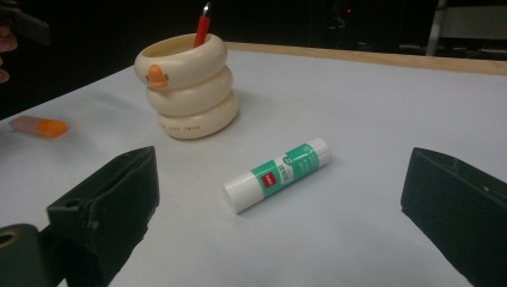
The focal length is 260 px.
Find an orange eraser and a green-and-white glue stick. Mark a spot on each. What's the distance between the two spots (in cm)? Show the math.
Orange eraser: at (41, 127), depth ≈ 37.8 cm
Green-and-white glue stick: at (276, 175), depth ≈ 20.9 cm
Gap across the image ≈ 33.4 cm
Depth gap = 37.8 − 20.9 = 16.9 cm
Straight-line distance = √(gap across the image² + depth gap²) = √(33.4² + 16.9²) = 37.4 cm
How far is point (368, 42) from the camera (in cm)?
182.9
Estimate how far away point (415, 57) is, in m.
0.43
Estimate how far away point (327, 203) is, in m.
0.20
